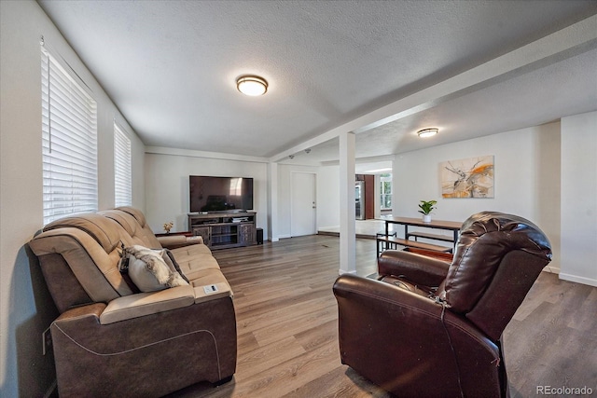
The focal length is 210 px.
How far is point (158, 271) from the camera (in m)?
1.28
